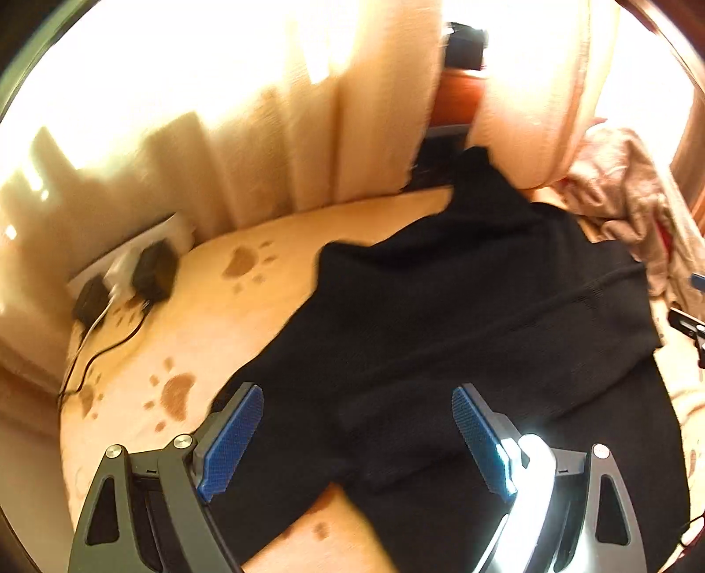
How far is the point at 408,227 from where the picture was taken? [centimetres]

22.1cm

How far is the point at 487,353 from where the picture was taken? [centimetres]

17.7cm

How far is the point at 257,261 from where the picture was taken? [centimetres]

25.1cm

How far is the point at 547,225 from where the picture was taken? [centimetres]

22.8cm

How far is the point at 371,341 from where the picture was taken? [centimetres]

19.3cm

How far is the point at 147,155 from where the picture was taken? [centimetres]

17.6cm

